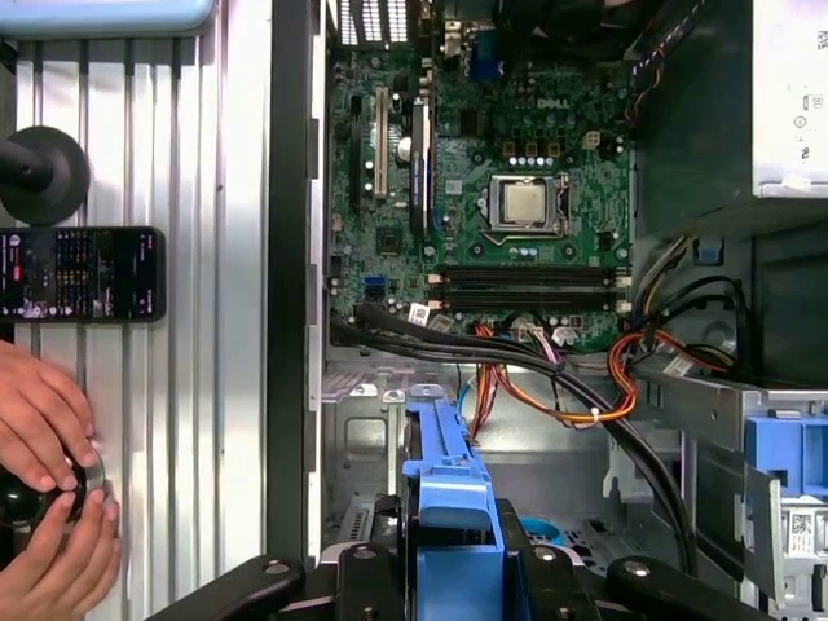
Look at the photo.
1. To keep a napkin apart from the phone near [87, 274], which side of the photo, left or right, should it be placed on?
right
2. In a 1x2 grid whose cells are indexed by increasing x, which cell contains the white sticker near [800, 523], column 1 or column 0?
column 1
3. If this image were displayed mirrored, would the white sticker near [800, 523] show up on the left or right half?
left
